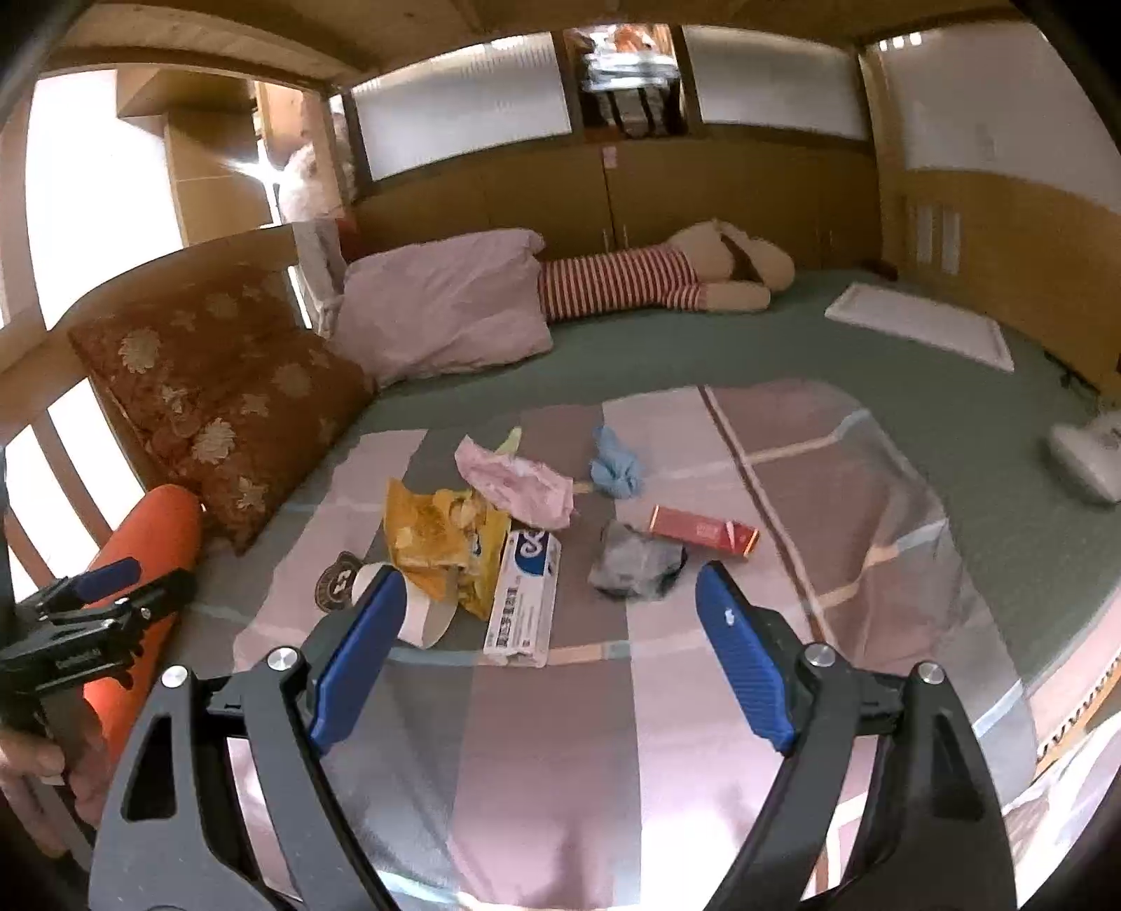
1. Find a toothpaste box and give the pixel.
x=523, y=596
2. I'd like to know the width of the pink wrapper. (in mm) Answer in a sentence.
The pink wrapper measures 54 millimetres across.
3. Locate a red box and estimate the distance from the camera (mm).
x=700, y=528, 331 millimetres
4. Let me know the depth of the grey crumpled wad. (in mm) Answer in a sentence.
The camera's distance to the grey crumpled wad comes out to 327 millimetres.
